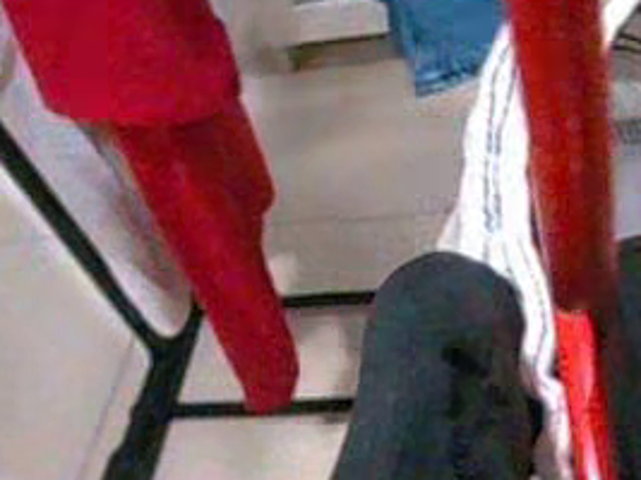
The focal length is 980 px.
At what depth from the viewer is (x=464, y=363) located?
0.07 metres

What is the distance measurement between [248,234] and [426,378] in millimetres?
689

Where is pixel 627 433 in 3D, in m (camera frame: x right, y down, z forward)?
(0.021, 0.014, 0.066)

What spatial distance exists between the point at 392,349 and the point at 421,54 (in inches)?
18.23

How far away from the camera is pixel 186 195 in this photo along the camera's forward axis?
70.4 cm

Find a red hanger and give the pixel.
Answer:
(541, 18)

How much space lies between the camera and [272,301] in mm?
812

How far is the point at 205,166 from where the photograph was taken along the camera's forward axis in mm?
701

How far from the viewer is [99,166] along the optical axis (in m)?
0.91

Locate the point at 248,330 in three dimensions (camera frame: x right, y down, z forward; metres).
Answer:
(-0.055, 0.072, 0.805)

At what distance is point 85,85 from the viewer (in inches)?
24.08

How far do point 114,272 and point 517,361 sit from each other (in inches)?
37.28

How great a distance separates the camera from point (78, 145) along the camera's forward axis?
2.874 ft

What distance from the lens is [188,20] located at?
600 millimetres

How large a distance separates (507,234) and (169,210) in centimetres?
63.4
